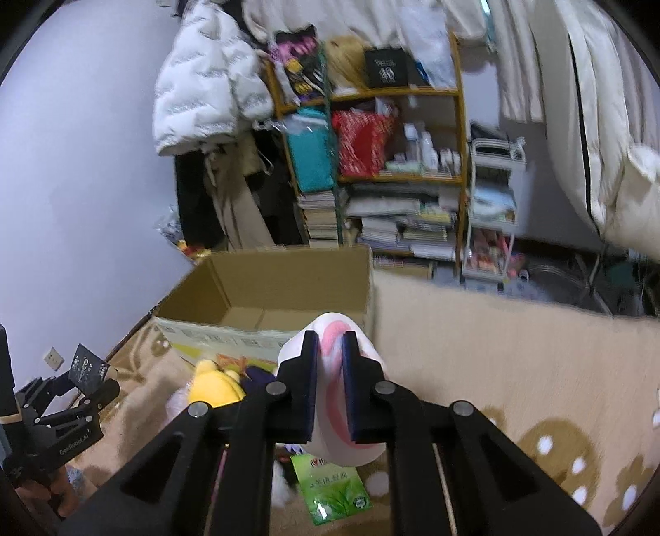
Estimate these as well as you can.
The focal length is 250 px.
<question>Tell me the distance from the camera to the open cardboard box near (272, 297).
[A] 1.5 inches [B] 15.1 inches [C] 3.3 inches [D] 7.0 inches</question>
<answer>[B]</answer>
<question>How far off is the wooden shelf near (399, 179) from whoever took this picture?
[A] 16.3 inches [B] 34.0 inches</question>
<answer>[B]</answer>
<question>Is the yellow plush near (215, 384) less than 13 inches out from the lens?
[A] No [B] Yes</question>
<answer>[B]</answer>
<question>Measured from the camera, is the rug near (516, 351) farther than the white trolley near (493, 215)?
[A] No [B] Yes</question>
<answer>[A]</answer>
<question>Quick one: depth of the green tissue pack near (334, 487)?
[A] 6.4 inches [B] 3.3 inches [C] 1.7 inches [D] 0.9 inches</question>
<answer>[A]</answer>
<question>The spot at pixel (228, 244) vs the spot at pixel (507, 185), which is nearer the lens?
[A] the spot at pixel (507, 185) [B] the spot at pixel (228, 244)</question>
<answer>[A]</answer>
<question>please estimate depth for the spot at pixel (448, 172)
[A] 17.6 inches [B] 32.3 inches</question>
<answer>[B]</answer>
